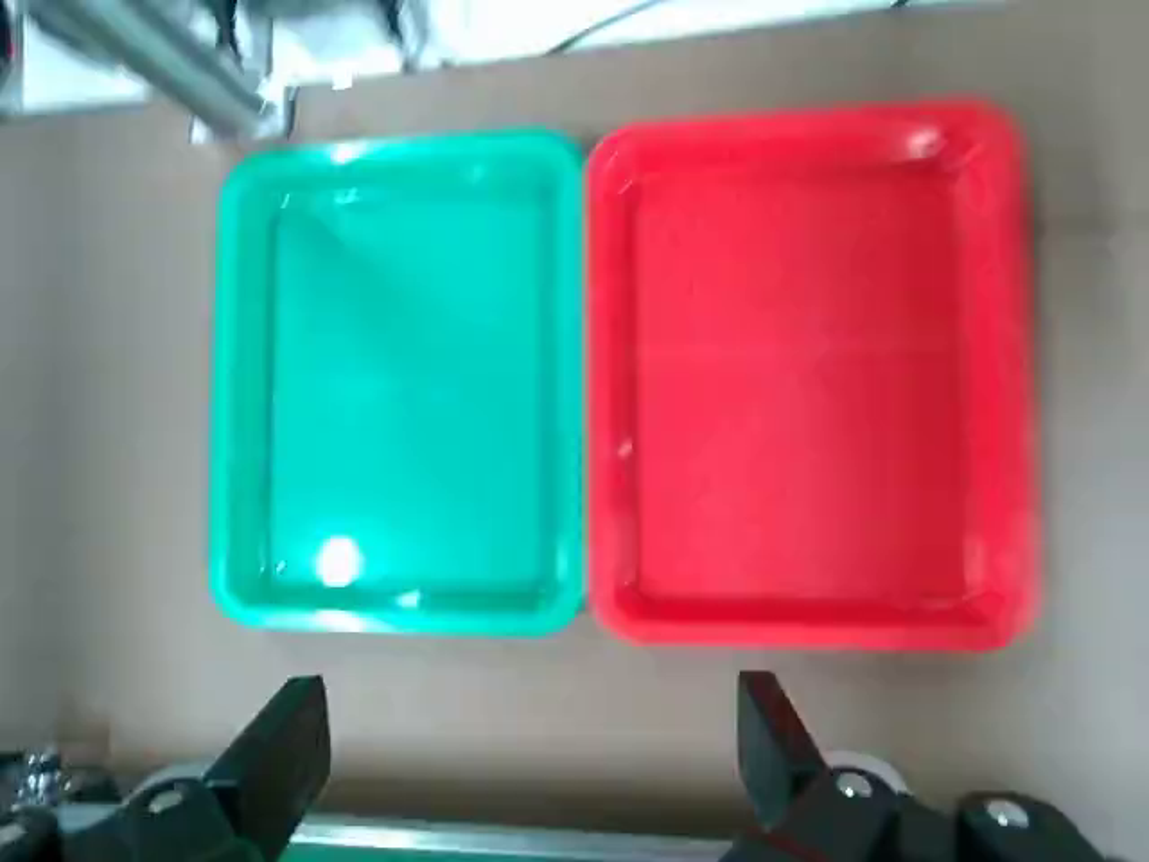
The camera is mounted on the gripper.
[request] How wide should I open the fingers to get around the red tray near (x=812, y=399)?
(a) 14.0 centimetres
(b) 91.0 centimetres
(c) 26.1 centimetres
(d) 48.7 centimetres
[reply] (c) 26.1 centimetres
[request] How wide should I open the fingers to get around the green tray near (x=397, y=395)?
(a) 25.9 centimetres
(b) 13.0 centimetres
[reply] (a) 25.9 centimetres
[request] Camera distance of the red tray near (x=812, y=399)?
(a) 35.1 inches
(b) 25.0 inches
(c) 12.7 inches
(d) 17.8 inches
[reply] (d) 17.8 inches
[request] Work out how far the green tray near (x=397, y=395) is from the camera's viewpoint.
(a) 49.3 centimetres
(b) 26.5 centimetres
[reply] (a) 49.3 centimetres
